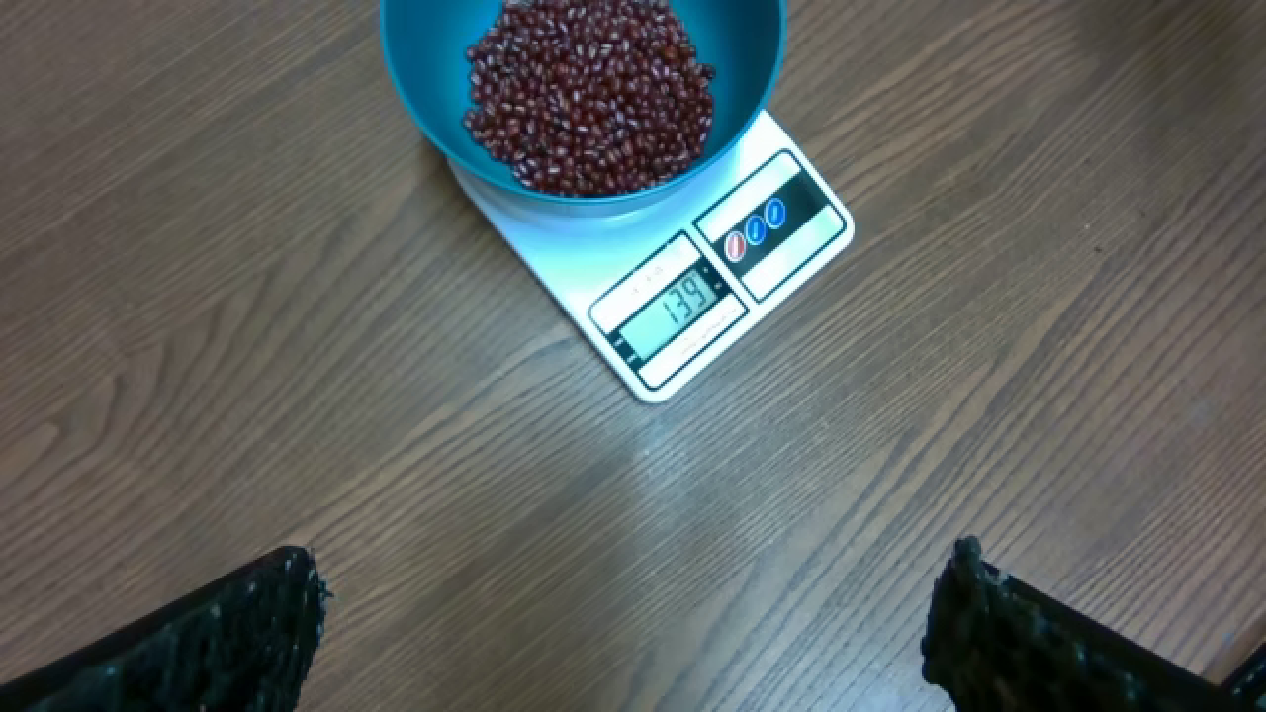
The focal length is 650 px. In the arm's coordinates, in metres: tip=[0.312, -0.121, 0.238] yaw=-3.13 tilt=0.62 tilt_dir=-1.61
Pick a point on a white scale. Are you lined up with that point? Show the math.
White scale: at (665, 273)
Going straight down, the gripper lands at: (615, 497)
Offset right in the image ≈ 0.024 m
Offset up in the image ≈ 0.115 m
Image right, in the arm's axes = (cos(yaw), sin(yaw)) = (cos(-3.13), sin(-3.13)) = (-1.000, -0.012)
Image up, in the arm's axes = (-sin(yaw), cos(yaw)) = (0.012, -1.000)
Move = offset right · image right + offset up · image up = 0.024 · (-1.000, -0.012) + 0.115 · (0.012, -1.000) = (-0.023, -0.115) m
New position = tip + move = (0.312, -0.121) + (-0.023, -0.115) = (0.289, -0.236) m
Distance to move = √((-0.023)² + (-0.115)²) = 0.117 m
Lined up (within 0.02 m)? 0.117 ≥ 0.02, so no
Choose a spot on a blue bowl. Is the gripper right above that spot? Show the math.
Blue bowl: at (736, 28)
Going straight down, the gripper lands at: (615, 497)
Offset right in the image ≈ 0.054 m
Offset up in the image ≈ 0.222 m
Image right, in the arm's axes = (cos(yaw), sin(yaw)) = (cos(-3.13), sin(-3.13)) = (-1.000, -0.012)
Image up, in the arm's axes = (-sin(yaw), cos(yaw)) = (0.012, -1.000)
Move = offset right · image right + offset up · image up = 0.054 · (-1.000, -0.012) + 0.222 · (0.012, -1.000) = (-0.051, -0.223) m
New position = tip + move = (0.312, -0.121) + (-0.051, -0.223) = (0.261, -0.344) m
Distance to move = √((-0.051)² + (-0.223)²) = 0.229 m
Lined up (within 0.02 m)? 0.229 ≥ 0.02, so no
